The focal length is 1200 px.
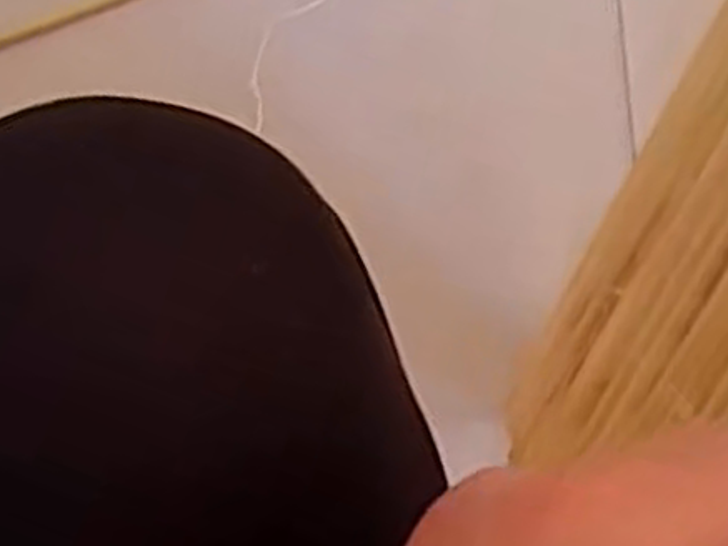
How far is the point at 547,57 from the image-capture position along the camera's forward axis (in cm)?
71.0

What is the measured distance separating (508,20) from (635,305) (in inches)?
10.44

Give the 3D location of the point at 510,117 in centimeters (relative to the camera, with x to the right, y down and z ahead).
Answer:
(8.8, -9.3, 71.6)

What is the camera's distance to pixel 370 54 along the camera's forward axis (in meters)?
0.71

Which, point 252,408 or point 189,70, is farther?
point 189,70

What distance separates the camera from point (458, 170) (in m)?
0.72

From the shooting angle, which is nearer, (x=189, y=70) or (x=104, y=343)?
(x=104, y=343)

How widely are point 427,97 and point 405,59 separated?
0.086 feet

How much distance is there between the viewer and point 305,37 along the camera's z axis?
0.70 metres

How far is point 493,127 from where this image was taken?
718mm

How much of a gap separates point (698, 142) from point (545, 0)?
0.23 meters

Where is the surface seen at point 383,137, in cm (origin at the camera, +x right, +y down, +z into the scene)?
(1.2, -8.2, 71.9)

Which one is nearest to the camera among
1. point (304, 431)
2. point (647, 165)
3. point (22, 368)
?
point (22, 368)

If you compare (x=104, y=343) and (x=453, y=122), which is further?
(x=453, y=122)

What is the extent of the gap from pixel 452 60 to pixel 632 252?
0.729 feet

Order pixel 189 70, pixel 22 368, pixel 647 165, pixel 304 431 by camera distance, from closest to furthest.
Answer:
pixel 22 368, pixel 304 431, pixel 647 165, pixel 189 70

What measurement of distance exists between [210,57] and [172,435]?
0.47 m

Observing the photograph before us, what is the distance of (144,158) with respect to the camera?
0.792 ft

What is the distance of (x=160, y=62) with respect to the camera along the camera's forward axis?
0.69 metres

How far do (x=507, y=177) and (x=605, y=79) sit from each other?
0.08 m

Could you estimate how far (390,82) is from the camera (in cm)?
71.6

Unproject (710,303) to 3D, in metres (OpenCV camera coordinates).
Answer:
(0.125, 0.011, 0.436)

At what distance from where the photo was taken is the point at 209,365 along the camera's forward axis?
0.844 feet
